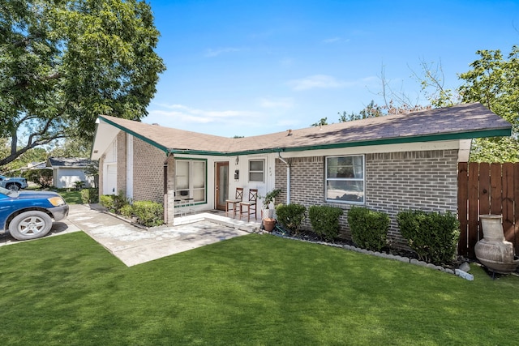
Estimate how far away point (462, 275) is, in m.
4.809
